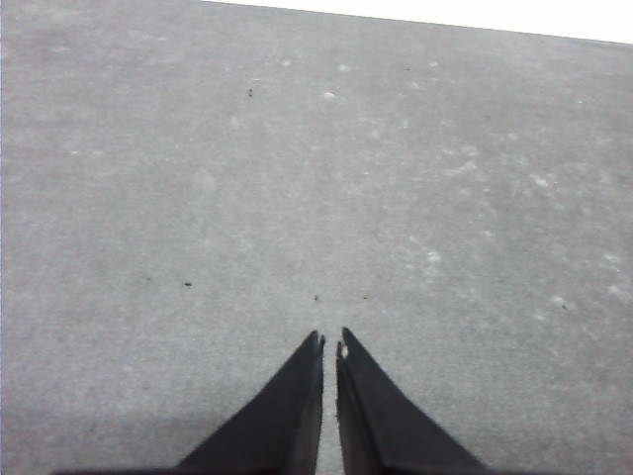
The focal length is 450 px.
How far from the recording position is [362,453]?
79 millimetres

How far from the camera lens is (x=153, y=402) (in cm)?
20.5

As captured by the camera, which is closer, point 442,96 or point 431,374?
point 431,374

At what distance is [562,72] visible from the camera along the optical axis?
0.58 m

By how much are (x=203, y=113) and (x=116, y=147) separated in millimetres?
87

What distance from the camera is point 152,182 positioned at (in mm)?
325

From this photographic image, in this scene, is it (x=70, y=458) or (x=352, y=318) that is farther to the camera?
(x=352, y=318)

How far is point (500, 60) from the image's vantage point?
23.09 inches

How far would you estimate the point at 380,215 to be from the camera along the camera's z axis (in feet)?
1.06

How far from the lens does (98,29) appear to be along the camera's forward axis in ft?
1.74

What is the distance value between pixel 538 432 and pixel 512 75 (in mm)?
461

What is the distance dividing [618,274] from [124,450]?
1.007ft

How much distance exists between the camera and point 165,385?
21.1 centimetres

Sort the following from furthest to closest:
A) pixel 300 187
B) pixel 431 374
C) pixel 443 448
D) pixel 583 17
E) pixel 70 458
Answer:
pixel 583 17 > pixel 300 187 > pixel 431 374 > pixel 70 458 > pixel 443 448

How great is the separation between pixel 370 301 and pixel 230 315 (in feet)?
0.26

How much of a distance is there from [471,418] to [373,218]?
0.15m

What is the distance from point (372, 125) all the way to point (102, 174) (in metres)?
0.23

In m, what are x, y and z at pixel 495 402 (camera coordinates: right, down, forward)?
(0.081, 0.081, 0.222)

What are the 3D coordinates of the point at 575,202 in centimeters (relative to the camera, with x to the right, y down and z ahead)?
(19.6, -2.7, 36.0)

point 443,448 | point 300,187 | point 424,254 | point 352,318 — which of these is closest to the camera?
point 443,448

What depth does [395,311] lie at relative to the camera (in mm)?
258

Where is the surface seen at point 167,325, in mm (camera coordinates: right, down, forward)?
(-85, 46, 236)

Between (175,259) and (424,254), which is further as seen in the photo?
(424,254)
